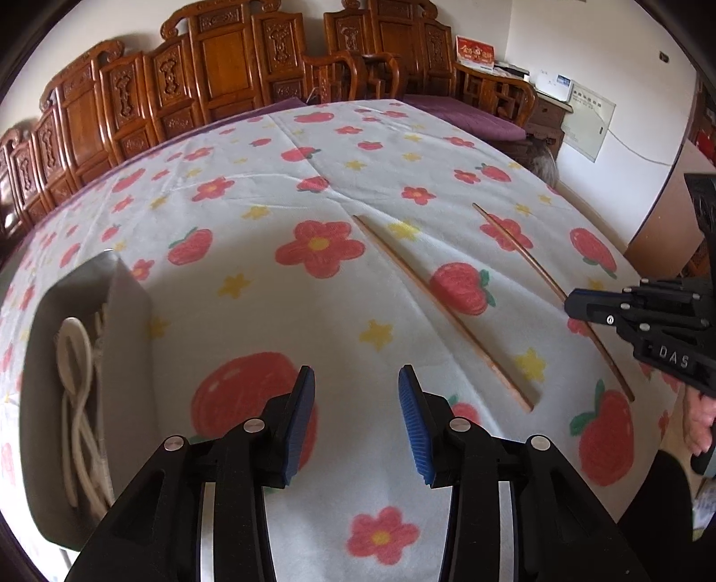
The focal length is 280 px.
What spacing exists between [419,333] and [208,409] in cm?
14.0

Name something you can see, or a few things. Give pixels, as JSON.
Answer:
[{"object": "white wall", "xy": [582, 40]}]

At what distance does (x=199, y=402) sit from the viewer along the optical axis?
0.14 metres

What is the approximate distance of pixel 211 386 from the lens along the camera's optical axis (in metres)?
0.15

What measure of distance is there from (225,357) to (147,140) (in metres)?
1.24

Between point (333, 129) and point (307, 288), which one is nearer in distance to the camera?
point (307, 288)

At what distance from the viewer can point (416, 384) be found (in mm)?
104

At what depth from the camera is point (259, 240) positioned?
22.2cm

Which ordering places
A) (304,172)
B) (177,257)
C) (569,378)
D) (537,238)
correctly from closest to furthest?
(569,378) → (177,257) → (537,238) → (304,172)

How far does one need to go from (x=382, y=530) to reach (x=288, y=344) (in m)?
0.12

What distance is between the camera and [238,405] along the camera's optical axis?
0.465ft

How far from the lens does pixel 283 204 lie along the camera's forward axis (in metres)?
0.25

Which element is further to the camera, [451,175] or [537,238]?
[451,175]

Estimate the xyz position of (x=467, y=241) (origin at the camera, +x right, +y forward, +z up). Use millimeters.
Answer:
(97, 226, 55)

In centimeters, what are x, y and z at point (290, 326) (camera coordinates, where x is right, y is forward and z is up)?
(-4.3, 17.4, -1.4)

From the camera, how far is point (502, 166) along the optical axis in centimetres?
33.7

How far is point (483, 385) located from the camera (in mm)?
151

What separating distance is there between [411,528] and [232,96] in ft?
4.35
